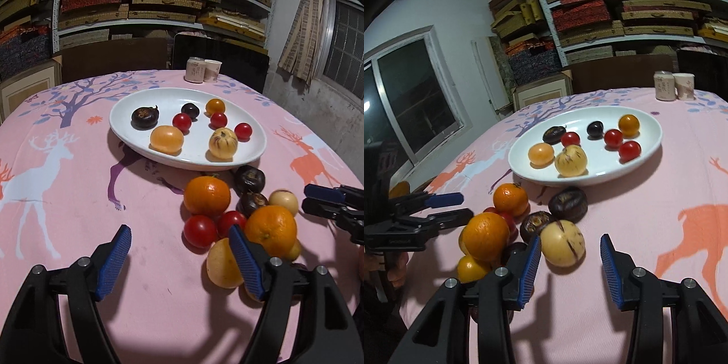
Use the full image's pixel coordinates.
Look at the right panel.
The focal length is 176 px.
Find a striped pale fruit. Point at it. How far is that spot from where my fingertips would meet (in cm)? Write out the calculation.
Where the fingertips would meet: at (572, 243), depth ~ 12.9 cm
Striped pale fruit: at (563, 247), depth ~ 13.6 cm
Forward = object depth - fingertip depth = 13.6 - 12.9 = 0.7 cm
Right of the fingertips ~ -0.7 cm
Down from the fingertips ~ 0.5 cm
Straight-line distance = sqrt(forward**2 + right**2 + down**2) = sqrt(0.7**2 + (-0.7)**2 + 0.5**2) = 1.1 cm
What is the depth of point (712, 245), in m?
0.118
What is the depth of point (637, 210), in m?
0.176
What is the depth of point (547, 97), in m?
1.380
